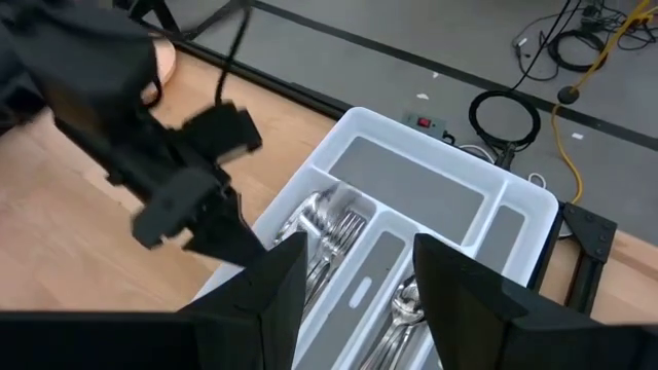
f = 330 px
Query: How much distance separates the camera from the utensil seen at (407, 312)?
A) 37.3 centimeters B) 22.5 centimeters
Result: A
Query: Is the utensil seen at (407, 312) to the gripper's left or to its right?
A) right B) left
Result: A
Query: Vertical misalignment, gripper frame, to the utensil seen at (407, 312): how much and which way?
A) 20.8 centimeters up B) 20.8 centimeters down
Result: B
